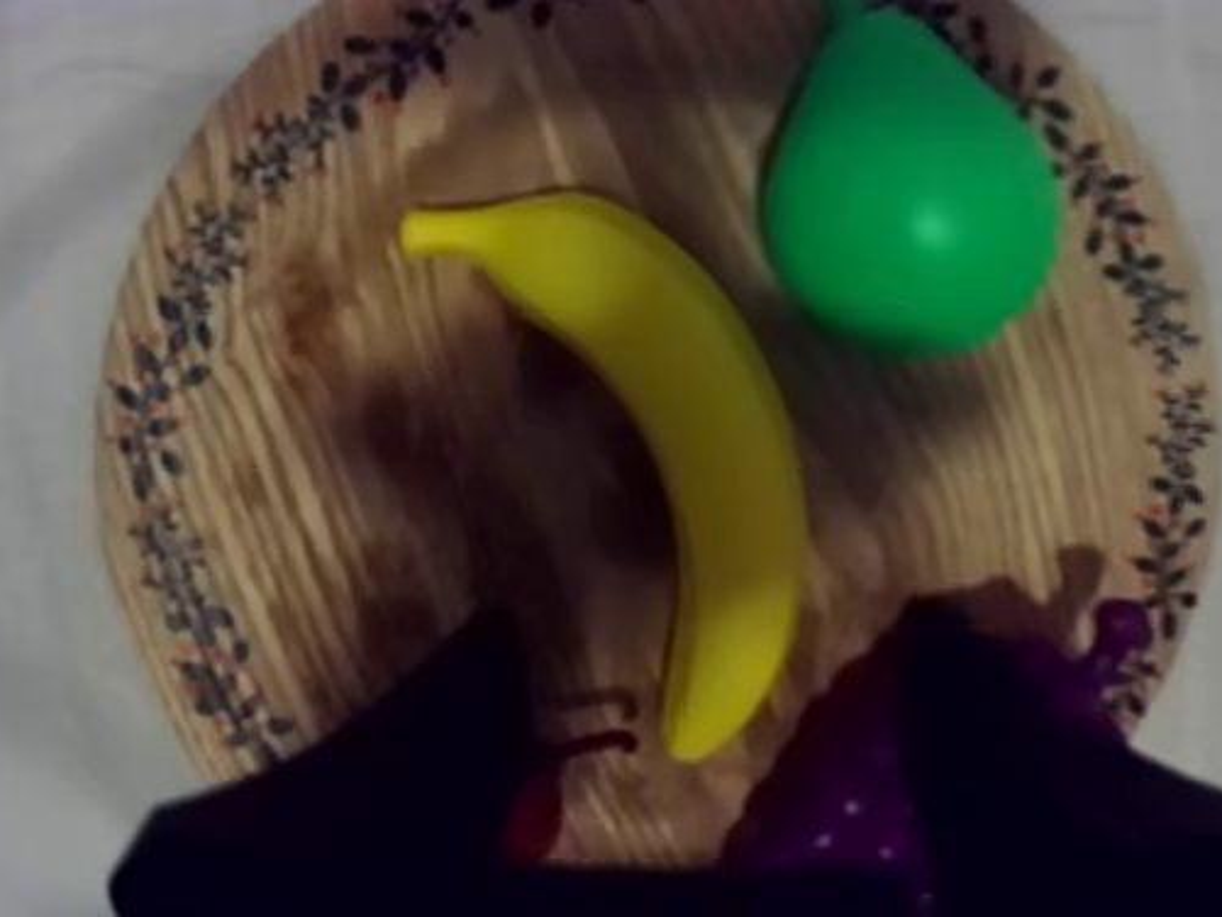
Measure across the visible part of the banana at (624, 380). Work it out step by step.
Real size ≈ 12.0 cm
Edges: (528, 199), (777, 669)
Size in pixels = sqrt((777 - 528)^2 + (669 - 199)^2) = 532 px
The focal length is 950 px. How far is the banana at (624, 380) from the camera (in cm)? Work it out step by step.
Distance = focal length * real size / size in pixels = 950 * 12.0 / 532 = 21.4 cm
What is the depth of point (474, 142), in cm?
20.9
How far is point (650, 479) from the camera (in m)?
0.234
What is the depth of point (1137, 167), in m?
0.234
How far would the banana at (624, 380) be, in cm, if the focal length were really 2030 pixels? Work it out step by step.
Distance = focal length * real size / size in pixels = 2030 * 12.0 / 532 = 45.8 cm
